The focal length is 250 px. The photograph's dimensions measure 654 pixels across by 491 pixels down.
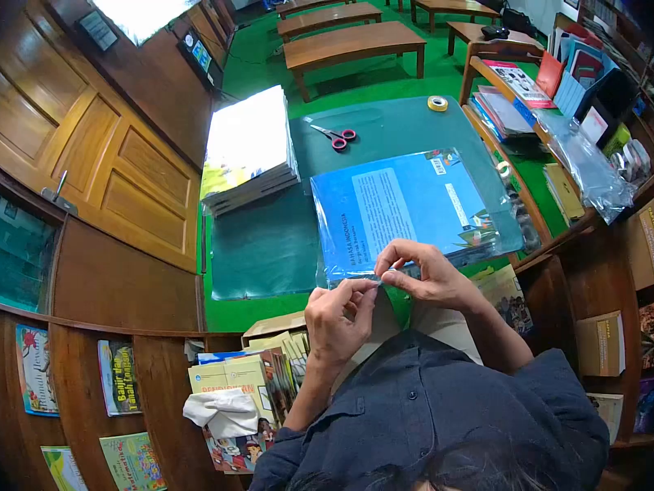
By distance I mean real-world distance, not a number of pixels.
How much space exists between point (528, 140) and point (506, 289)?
2.031 feet

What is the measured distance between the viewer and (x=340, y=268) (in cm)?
39.5

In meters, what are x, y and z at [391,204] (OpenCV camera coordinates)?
(0.112, -0.070, 0.421)

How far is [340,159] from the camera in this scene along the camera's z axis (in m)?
0.488

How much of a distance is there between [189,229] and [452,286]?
143.3 centimetres

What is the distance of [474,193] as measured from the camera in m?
0.386

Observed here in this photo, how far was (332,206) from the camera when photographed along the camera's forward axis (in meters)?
0.441

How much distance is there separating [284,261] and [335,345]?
0.677 ft

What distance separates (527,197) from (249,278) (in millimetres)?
921

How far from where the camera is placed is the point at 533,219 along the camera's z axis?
2.154 feet

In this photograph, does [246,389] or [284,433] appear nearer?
[284,433]

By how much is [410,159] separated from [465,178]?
112 millimetres

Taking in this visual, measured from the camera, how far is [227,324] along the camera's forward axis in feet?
4.005

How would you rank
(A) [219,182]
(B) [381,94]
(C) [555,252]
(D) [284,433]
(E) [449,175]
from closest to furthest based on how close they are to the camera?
(D) [284,433], (E) [449,175], (A) [219,182], (C) [555,252], (B) [381,94]

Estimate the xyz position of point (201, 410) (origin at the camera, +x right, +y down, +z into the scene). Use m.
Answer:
(-0.291, 0.382, 0.437)

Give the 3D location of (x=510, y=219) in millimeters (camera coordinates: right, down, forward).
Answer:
(330, -48, 363)

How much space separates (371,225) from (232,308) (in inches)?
42.88

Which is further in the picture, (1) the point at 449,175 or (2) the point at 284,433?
(1) the point at 449,175

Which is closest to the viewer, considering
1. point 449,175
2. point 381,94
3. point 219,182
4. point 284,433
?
point 284,433

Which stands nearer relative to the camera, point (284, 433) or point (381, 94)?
point (284, 433)

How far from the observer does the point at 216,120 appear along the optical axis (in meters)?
0.558

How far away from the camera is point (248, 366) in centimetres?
49.5

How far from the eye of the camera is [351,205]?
436 millimetres
